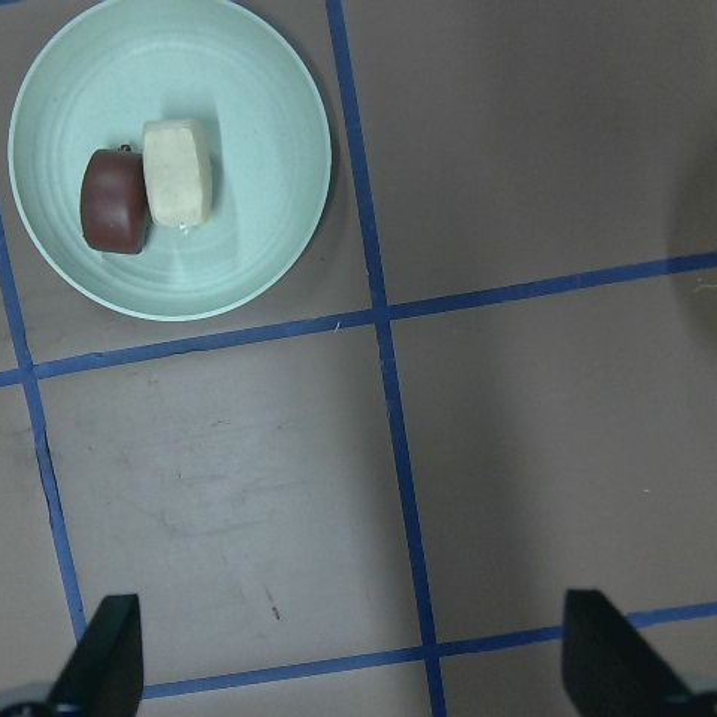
Work out how much the end effector should move sideways and vertically to point at the cream bun seen at (179, 174).
1. left 79 mm, down 141 mm 2. right 79 mm, up 141 mm 3. right 79 mm, down 141 mm 4. left 79 mm, up 141 mm
4

Work out how much the end effector should move sideways and vertically to point at the pale green plate seen at (260, 208).
1. right 34 mm, up 125 mm 2. left 34 mm, up 125 mm 3. right 34 mm, down 125 mm 4. left 34 mm, down 125 mm
2

Work out how much the end effector should move sideways and vertically to point at the reddish-brown bun seen at (114, 200).
1. left 120 mm, down 126 mm 2. right 120 mm, down 126 mm 3. left 120 mm, up 126 mm 4. right 120 mm, up 126 mm
3

how far forward along the gripper's pointing direction is the pale green plate seen at (260, 208) relative to the finger tips
1. 456 mm 2. 303 mm
2

Compute the distance along the gripper's forward axis from the finger tips to the cream bun seen at (179, 174).
1. 262 mm 2. 578 mm 3. 176 mm 4. 389 mm
1

